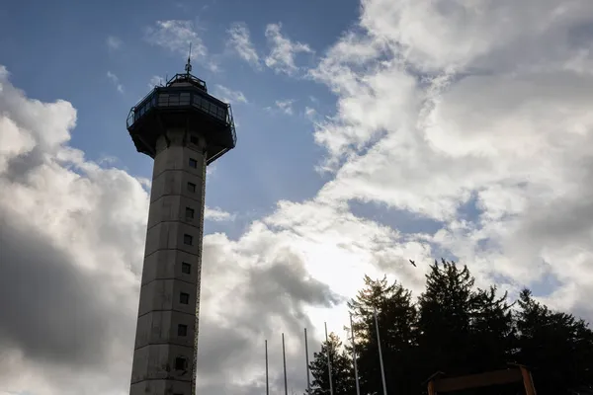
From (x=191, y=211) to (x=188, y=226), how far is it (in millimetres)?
2066

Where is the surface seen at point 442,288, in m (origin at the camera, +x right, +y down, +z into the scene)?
(18.01, 11.30, 60.56)

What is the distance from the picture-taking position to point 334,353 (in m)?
77.4

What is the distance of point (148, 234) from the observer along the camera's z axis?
184ft

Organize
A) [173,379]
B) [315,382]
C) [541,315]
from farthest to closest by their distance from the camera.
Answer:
[315,382], [541,315], [173,379]

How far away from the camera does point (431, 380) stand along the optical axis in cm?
3114

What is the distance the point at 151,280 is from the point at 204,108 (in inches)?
902

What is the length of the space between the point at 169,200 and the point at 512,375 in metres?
39.8

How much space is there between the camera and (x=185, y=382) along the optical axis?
48344 mm

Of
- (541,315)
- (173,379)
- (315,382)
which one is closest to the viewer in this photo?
(173,379)

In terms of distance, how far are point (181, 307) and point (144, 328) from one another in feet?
13.5

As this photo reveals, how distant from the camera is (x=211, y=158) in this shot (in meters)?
67.7

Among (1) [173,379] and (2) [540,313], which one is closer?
(1) [173,379]

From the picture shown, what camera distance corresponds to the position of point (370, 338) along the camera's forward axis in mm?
64312

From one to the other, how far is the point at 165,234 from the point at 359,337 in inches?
1253

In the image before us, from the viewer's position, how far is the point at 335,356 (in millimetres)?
76312

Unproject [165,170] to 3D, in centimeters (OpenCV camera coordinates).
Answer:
(-1557, -323, 5828)

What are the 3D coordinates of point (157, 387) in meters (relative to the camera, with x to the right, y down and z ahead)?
(-13.17, 18.04, 46.47)

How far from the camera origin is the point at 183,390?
47.8m

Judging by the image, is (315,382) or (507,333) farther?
(315,382)

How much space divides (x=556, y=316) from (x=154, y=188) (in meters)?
52.1

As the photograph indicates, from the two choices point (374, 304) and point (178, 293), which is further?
point (374, 304)

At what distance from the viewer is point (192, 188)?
5844 centimetres
